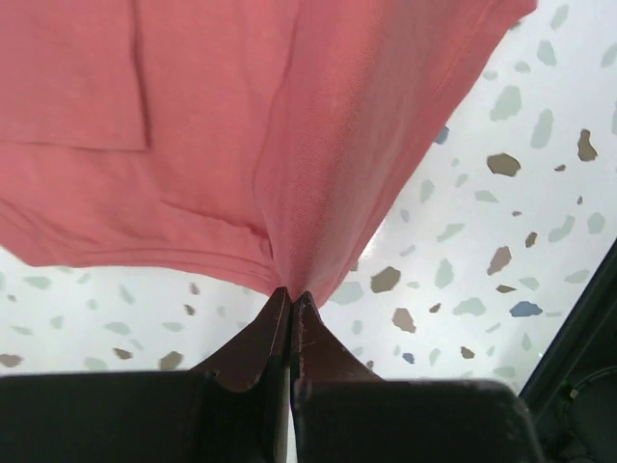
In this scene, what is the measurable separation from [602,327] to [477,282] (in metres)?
0.090

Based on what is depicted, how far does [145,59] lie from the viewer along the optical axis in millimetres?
195

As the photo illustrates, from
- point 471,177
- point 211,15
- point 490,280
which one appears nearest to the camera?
point 211,15

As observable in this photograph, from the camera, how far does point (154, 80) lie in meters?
0.199

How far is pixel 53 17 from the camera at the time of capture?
7.41 inches

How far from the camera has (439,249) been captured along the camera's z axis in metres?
0.235

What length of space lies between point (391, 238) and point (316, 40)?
0.390 feet

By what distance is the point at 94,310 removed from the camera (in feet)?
0.820

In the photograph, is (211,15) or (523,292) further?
(523,292)

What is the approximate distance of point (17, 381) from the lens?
0.033m

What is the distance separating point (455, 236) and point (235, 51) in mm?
165

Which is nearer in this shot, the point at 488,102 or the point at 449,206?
the point at 488,102

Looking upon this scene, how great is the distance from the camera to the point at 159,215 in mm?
225

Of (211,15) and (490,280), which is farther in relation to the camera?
(490,280)

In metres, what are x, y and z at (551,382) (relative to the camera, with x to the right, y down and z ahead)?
(0.169, 0.105, 0.265)

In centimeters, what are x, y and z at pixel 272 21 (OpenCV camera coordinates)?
(-2.2, -10.8, 18.9)

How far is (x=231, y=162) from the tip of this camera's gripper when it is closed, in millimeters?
101

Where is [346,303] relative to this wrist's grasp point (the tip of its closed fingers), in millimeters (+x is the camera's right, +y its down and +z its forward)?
(29, 21, 100)

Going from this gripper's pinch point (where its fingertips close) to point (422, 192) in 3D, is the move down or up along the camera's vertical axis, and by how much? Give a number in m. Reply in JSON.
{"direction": "up", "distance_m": 0.049}

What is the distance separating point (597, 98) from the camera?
20.4cm

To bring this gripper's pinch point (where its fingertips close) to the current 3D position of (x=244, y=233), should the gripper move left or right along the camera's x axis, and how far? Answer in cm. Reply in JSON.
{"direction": "left", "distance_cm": 3.4}

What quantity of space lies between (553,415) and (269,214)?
0.815ft

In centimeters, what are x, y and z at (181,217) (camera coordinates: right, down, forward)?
(-8.0, -1.0, 22.6)

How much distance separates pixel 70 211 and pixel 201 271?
0.085m

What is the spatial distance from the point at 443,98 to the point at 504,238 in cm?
9.6

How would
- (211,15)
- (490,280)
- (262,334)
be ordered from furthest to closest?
(490,280), (211,15), (262,334)

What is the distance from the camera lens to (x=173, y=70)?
0.648ft
